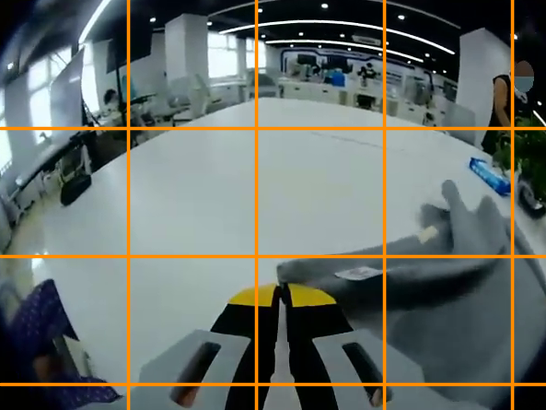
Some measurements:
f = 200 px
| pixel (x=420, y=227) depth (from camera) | 192 mm |
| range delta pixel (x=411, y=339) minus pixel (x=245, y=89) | -2286 mm |
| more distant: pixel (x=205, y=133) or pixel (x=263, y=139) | pixel (x=205, y=133) |
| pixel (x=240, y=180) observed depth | 281 mm |
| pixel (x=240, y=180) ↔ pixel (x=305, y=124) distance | 347 mm |
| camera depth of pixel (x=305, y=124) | 530 mm |
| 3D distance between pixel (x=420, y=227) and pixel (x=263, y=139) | 354 mm |
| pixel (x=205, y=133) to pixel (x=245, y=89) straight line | 2368 mm |
